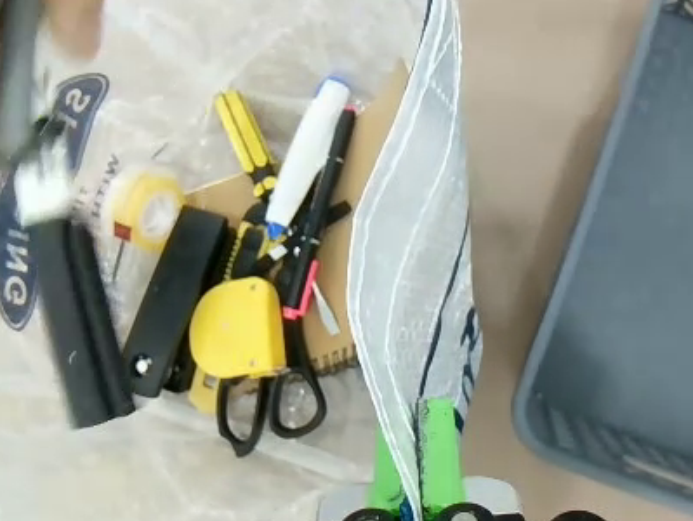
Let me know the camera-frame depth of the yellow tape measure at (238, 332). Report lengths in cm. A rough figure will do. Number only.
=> 34
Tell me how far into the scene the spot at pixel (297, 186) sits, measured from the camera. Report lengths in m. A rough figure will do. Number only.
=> 0.33
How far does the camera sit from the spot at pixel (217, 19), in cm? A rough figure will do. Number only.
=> 30
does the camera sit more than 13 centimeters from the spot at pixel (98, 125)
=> yes
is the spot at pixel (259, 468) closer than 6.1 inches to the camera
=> no
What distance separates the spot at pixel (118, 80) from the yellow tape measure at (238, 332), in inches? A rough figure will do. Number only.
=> 6
